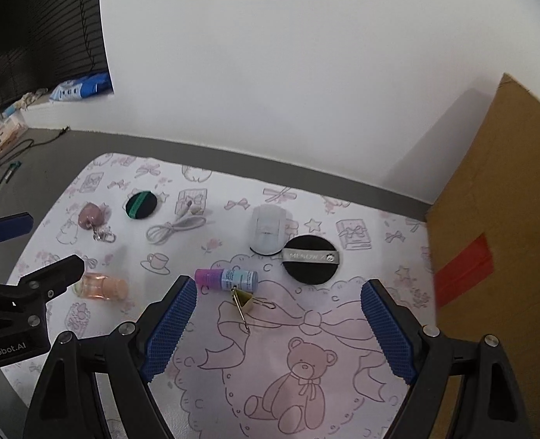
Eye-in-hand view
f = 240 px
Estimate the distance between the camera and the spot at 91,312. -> 18.2 cm.
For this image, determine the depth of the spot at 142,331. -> 7.0 cm.
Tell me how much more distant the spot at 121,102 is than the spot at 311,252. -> 8.8 cm.
